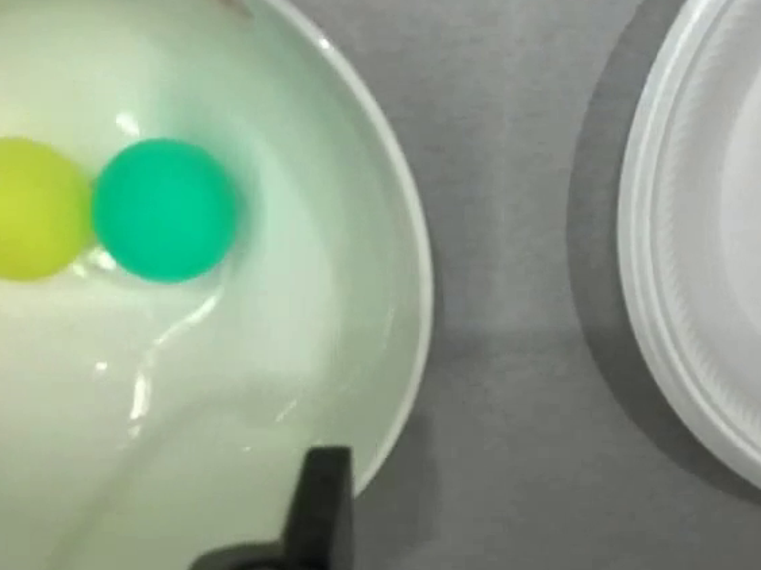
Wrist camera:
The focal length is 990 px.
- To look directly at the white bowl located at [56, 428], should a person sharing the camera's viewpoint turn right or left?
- Left
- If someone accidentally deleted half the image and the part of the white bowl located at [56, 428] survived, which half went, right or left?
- Right
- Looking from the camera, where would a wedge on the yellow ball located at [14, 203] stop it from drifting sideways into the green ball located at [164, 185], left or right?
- Right
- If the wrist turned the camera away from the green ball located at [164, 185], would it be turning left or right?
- Right
